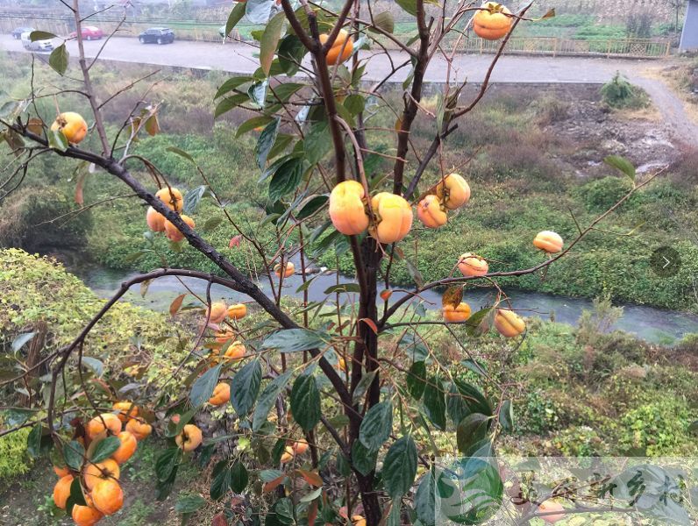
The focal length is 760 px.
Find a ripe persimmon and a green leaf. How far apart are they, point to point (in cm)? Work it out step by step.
Ripe persimmon: at (348, 208), depth ~ 94.1 cm
Green leaf: at (294, 340), depth ~ 102.6 cm
Offset in the image plane ~ 18.8 cm
Depth offset = 102.6 - 94.1 = 8.5 cm
Distance = sqrt(offset in the image plane**2 + depth offset**2) = sqrt(18.8**2 + 8.5**2) = 20.6 cm
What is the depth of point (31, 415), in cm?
137.5
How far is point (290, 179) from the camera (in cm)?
112.9
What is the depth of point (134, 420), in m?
1.519
